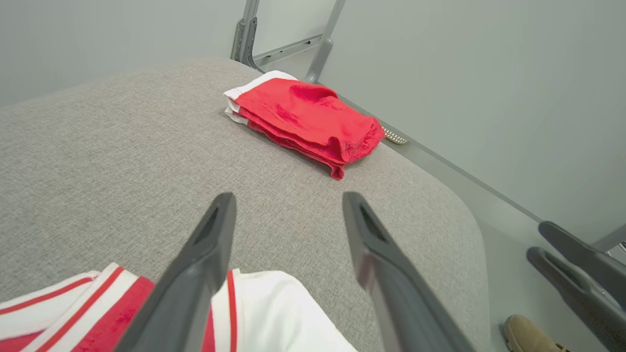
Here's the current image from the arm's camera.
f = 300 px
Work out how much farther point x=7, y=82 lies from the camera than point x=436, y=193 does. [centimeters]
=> 7.8
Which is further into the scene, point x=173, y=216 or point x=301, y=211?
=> point x=301, y=211
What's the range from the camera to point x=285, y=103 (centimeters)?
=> 34.2
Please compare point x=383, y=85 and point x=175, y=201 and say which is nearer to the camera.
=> point x=175, y=201
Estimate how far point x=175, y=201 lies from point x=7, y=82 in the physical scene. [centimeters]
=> 55.0
